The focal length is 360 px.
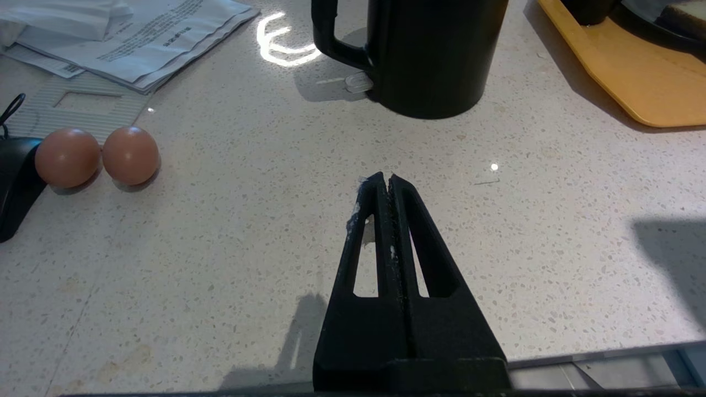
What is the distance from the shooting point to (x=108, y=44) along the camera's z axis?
46.0 centimetres

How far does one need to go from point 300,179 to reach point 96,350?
207mm

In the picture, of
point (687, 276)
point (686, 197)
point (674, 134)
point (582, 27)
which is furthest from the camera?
point (582, 27)

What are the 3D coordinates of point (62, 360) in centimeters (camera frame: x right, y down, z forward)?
(-20.8, 11.4, 25.4)

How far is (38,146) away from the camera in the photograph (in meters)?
0.320

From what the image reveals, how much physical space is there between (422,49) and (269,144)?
17.5 centimetres

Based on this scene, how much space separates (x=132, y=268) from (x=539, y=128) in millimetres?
411

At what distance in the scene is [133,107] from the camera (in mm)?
394

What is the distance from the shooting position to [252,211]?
324 mm

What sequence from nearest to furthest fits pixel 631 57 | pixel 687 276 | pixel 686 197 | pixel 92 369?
pixel 92 369
pixel 687 276
pixel 686 197
pixel 631 57

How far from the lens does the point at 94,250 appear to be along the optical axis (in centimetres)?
30.4

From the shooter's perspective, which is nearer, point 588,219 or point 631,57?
point 588,219

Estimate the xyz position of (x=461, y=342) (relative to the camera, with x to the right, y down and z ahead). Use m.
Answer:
(0.023, 0.030, 0.076)

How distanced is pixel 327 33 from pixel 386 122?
109 millimetres

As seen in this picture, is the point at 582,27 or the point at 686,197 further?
the point at 582,27

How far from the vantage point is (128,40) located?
0.464 metres

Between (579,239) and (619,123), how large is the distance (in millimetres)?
166

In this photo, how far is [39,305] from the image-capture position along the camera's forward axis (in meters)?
0.277

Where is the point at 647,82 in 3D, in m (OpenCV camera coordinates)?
(0.343, -0.138, 0.410)

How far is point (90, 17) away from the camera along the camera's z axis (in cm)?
46.9

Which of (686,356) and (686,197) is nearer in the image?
(686,356)

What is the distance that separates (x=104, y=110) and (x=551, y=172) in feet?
1.570

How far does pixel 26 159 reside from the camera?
0.327m
